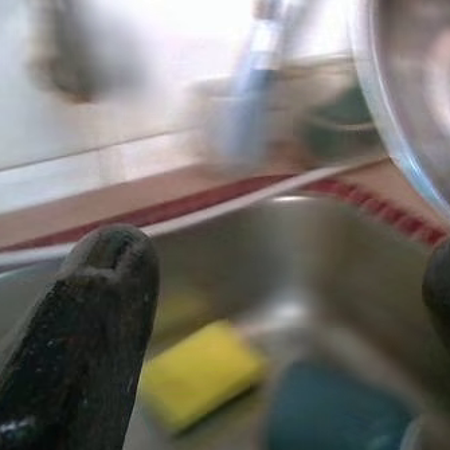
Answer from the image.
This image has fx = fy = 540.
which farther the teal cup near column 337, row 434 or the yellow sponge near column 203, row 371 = yellow sponge
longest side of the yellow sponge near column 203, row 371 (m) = 0.100
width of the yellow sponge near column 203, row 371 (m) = 0.070
